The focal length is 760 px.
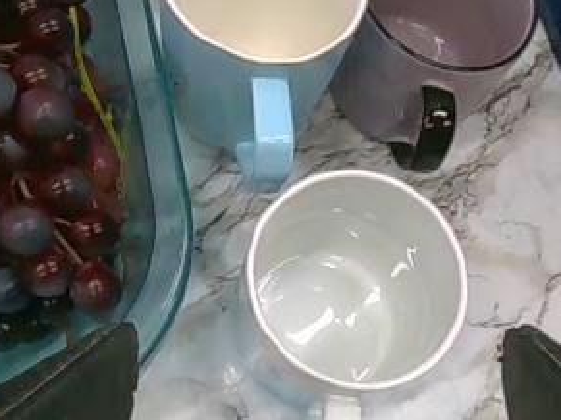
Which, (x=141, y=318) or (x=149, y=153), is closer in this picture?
(x=141, y=318)

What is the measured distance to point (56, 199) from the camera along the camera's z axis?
30.1 centimetres

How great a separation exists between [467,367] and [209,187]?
159 millimetres

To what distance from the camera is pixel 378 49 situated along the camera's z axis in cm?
34.1

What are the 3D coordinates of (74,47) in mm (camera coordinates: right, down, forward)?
(-87, -69, 333)

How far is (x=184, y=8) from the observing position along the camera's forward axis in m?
0.314

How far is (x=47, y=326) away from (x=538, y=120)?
0.950 feet

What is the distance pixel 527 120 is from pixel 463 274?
0.174 metres

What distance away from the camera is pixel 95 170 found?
0.327m

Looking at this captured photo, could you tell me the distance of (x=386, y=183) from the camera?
0.305m

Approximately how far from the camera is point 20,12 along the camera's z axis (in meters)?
0.328

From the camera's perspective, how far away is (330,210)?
13.15 inches

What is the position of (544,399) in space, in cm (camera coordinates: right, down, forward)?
(4.1, 3.0, 11.3)

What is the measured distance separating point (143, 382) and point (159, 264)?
3.53 inches

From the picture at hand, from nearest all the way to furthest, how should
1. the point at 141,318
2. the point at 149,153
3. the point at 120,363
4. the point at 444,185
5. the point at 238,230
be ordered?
the point at 120,363 < the point at 141,318 < the point at 149,153 < the point at 238,230 < the point at 444,185

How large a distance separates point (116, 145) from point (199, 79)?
0.053 meters

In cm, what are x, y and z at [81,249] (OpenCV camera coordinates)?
(-7.9, 1.6, 30.9)

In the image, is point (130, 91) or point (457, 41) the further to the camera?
point (457, 41)

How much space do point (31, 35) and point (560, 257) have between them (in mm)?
284

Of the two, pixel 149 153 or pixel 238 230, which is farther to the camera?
pixel 238 230

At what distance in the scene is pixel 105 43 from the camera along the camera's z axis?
34.9cm

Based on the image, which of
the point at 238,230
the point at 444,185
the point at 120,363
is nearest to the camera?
the point at 120,363

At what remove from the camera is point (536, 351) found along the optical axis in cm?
12.1
